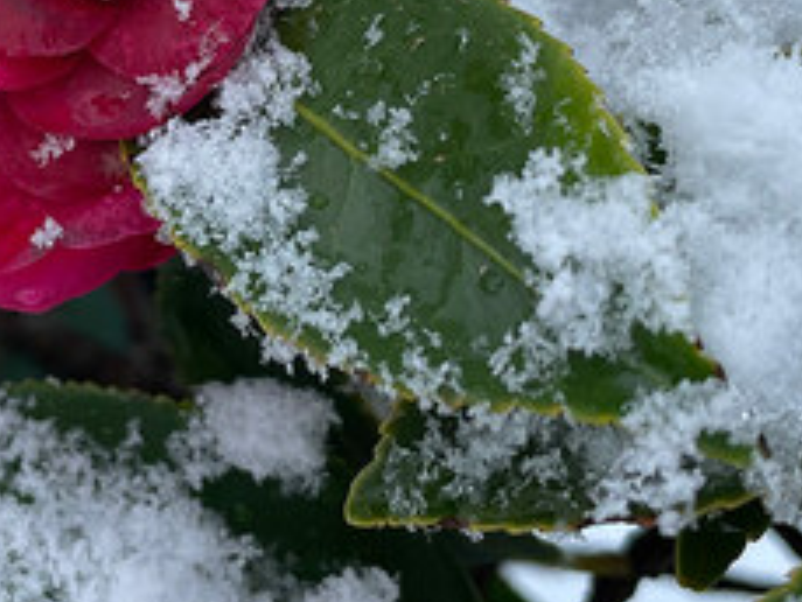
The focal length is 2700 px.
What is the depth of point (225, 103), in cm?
33.5
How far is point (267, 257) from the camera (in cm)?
32.3
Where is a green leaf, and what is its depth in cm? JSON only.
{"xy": [408, 197], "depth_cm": 32.2}
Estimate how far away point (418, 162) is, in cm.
32.3
